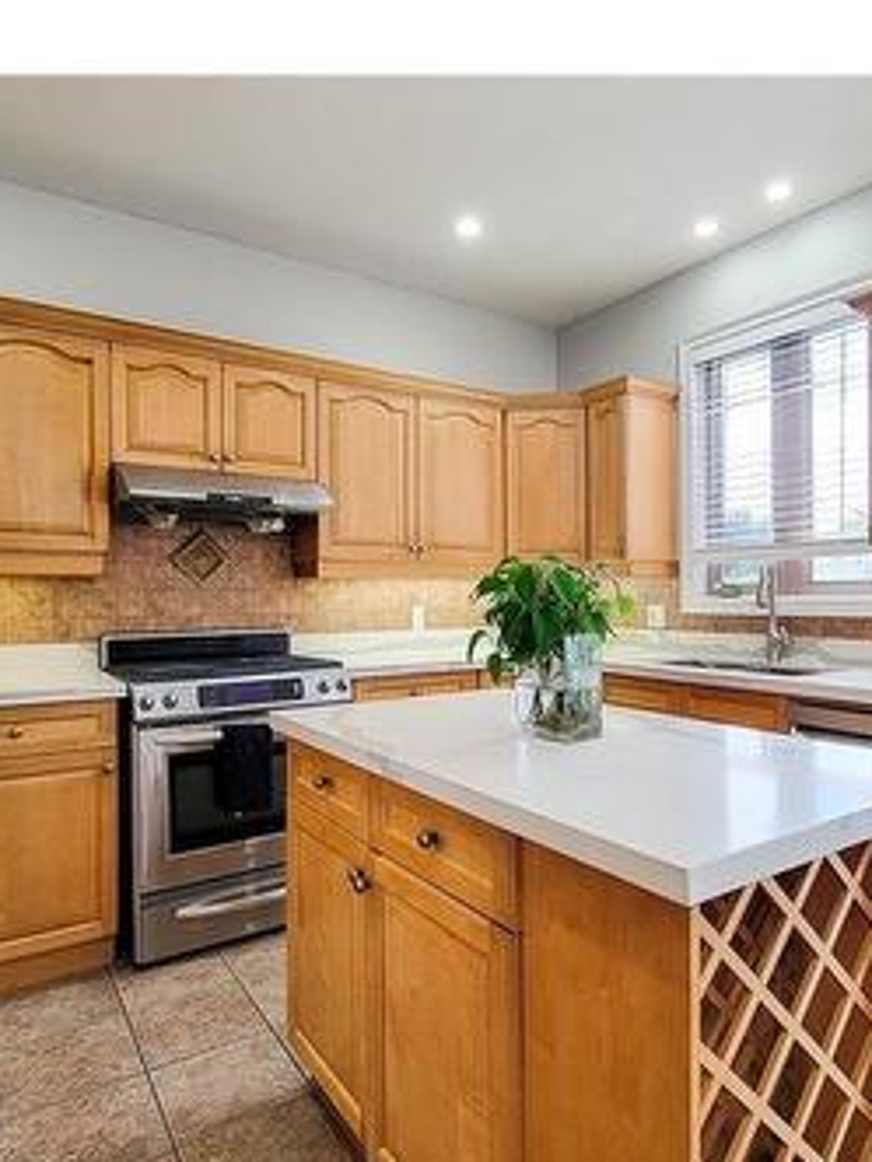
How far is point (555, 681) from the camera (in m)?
1.619
